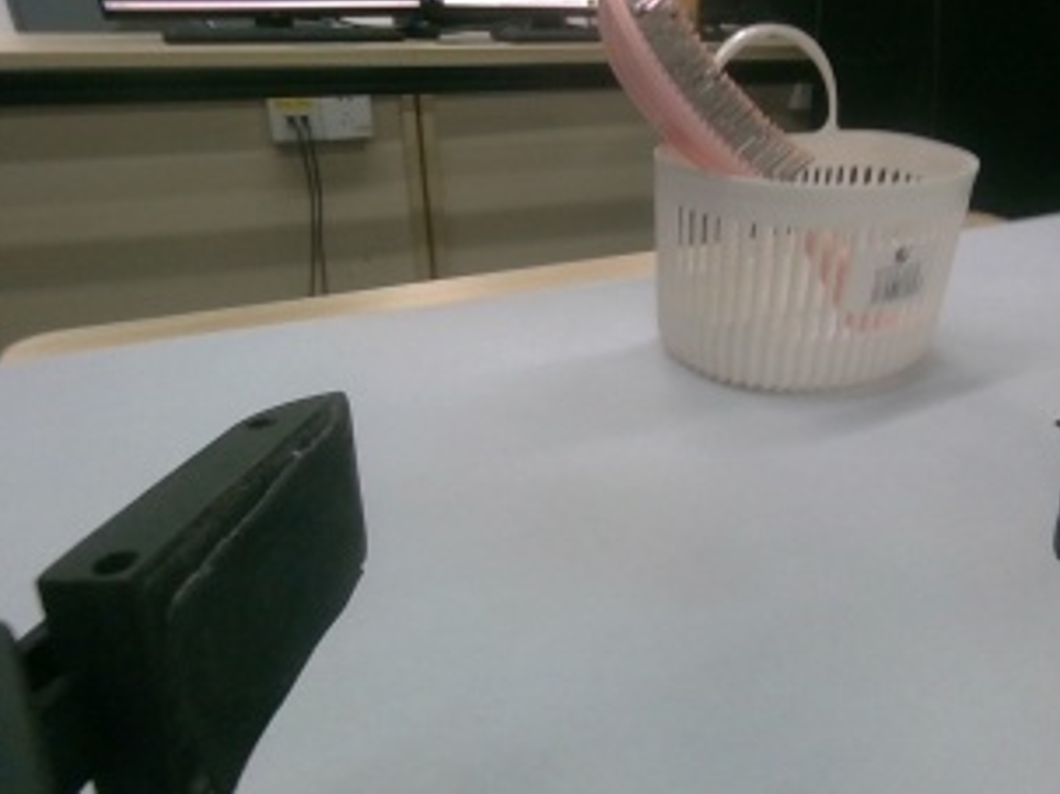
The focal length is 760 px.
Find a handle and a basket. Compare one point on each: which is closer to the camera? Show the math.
Handle: at (764, 33), depth ≈ 38.2 cm
Basket: at (806, 264), depth ≈ 32.6 cm
Depths: 32.6 < 38.2
Closer to the camera: basket
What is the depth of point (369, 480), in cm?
29.1
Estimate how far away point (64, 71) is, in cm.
111.0
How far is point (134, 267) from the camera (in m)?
1.302
